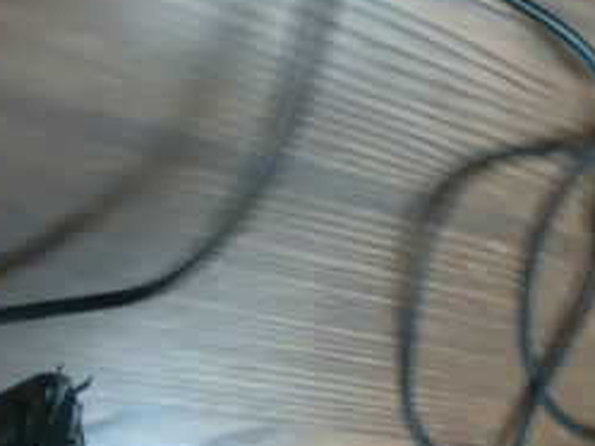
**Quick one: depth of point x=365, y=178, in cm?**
It's roughly 25.9 centimeters from the lens.

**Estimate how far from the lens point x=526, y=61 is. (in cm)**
Somewhere near 25.6 centimeters.

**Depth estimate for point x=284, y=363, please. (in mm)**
That's 275 millimeters.

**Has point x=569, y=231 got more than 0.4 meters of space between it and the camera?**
no

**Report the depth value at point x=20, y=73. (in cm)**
Its depth is about 23.0 centimeters.

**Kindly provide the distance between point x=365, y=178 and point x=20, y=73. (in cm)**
About 10.4 centimeters apart.

